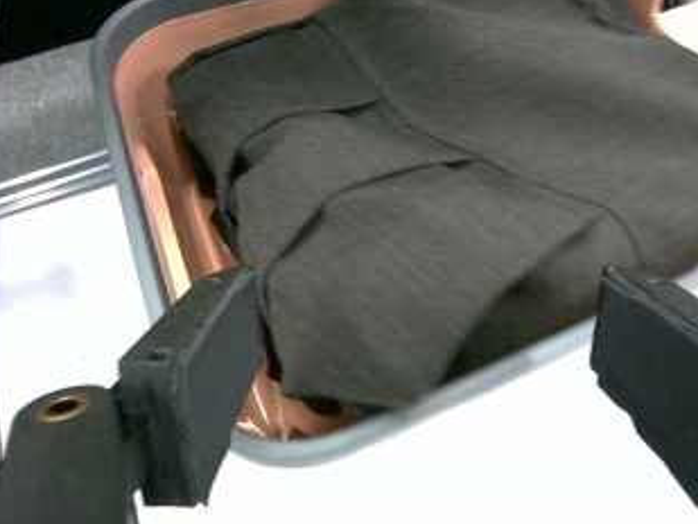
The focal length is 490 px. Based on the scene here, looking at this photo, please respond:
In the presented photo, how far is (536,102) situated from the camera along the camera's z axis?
0.189 metres

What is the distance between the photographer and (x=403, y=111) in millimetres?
195

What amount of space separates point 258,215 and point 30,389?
0.143 meters

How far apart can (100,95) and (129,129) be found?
0.015 m

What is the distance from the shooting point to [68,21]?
1047 mm

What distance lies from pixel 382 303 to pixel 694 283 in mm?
93

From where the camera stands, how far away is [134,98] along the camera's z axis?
0.207 meters

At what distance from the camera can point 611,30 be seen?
0.215 m

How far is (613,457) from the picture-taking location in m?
0.195

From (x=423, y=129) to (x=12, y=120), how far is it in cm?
124.4

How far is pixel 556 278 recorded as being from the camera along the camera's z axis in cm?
14.1

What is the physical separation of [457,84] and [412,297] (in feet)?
0.372

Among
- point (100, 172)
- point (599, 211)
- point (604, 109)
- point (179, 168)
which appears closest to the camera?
point (599, 211)

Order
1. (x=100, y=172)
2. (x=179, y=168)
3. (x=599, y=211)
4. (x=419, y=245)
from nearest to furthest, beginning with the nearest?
(x=419, y=245) → (x=599, y=211) → (x=179, y=168) → (x=100, y=172)

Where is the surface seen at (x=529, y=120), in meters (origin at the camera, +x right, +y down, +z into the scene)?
(0.072, -0.056, 0.189)

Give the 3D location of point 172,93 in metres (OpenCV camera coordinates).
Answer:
(-0.070, -0.067, 0.200)

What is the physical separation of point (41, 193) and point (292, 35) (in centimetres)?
102.7

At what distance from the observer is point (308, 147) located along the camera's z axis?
0.547ft

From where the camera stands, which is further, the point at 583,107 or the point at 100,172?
the point at 100,172

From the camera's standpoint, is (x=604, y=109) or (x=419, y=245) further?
(x=604, y=109)

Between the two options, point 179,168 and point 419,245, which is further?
point 179,168

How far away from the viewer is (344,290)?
126 mm

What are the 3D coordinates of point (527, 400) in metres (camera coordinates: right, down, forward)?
(0.078, 0.060, 0.208)
